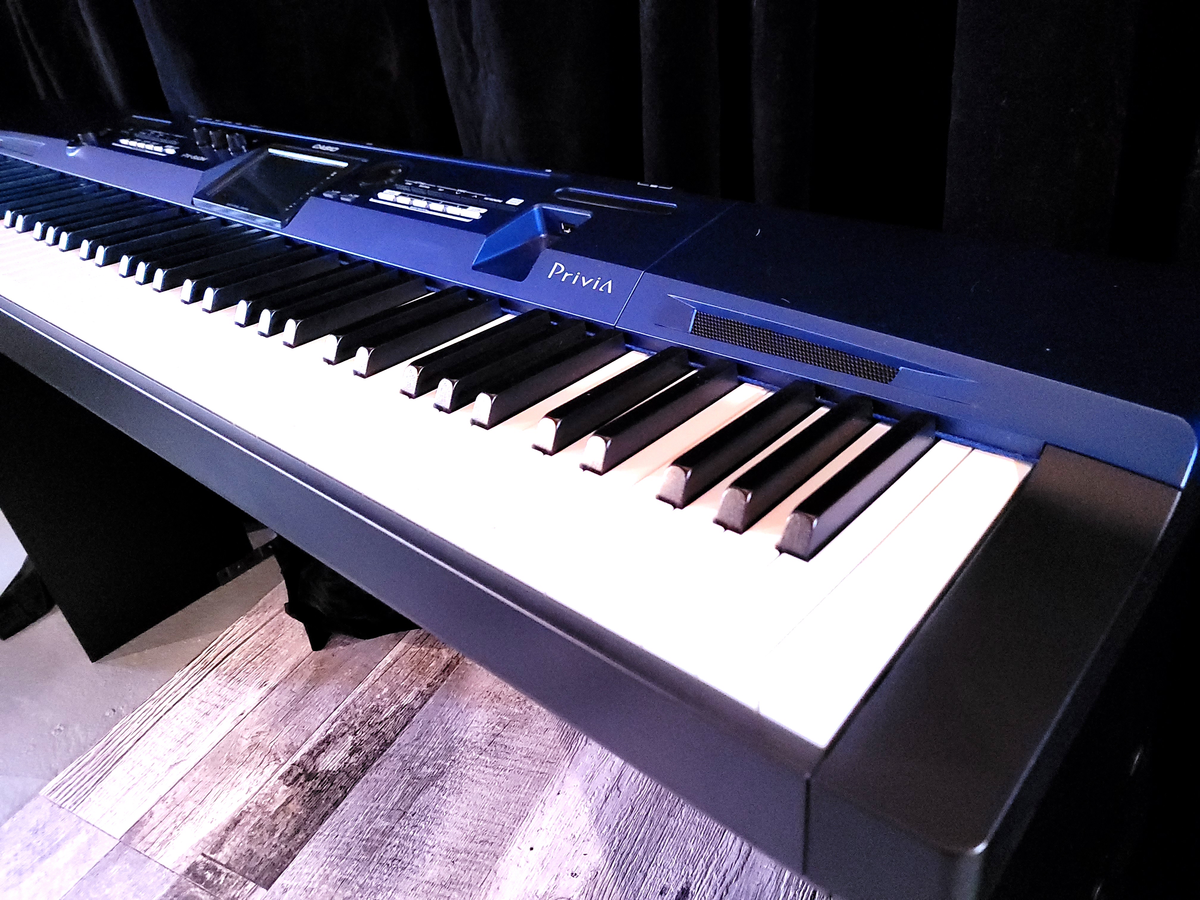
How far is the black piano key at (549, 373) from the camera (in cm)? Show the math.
Endpoints: (471, 418), (624, 340)
Real span ~ 8.4 cm
Apparent span = sqrt((624 - 471)**2 + (418 - 340)**2) = 172 px
Focal length ~ 900 px
Depth = focal length * real span / apparent span = 900 * 8.4 / 172 = 44.0 cm
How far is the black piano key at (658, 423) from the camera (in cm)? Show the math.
Endpoints: (580, 465), (736, 366)
Real span ~ 8.2 cm
Apparent span = sqrt((736 - 580)**2 + (465 - 366)**2) = 185 px
Depth = focal length * real span / apparent span = 900 * 8.2 / 185 = 39.9 cm
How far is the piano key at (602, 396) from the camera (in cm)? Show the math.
Endpoints: (533, 444), (686, 352)
Real span ~ 8.3 cm
Apparent span = sqrt((686 - 533)**2 + (444 - 352)**2) = 179 px
Depth = focal length * real span / apparent span = 900 * 8.3 / 179 = 41.7 cm
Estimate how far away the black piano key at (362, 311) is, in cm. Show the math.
Endpoints: (283, 336), (425, 288)
Real span ~ 9.0 cm
Apparent span = sqrt((425 - 283)**2 + (336 - 288)**2) = 150 px
Depth = focal length * real span / apparent span = 900 * 9.0 / 150 = 54.0 cm
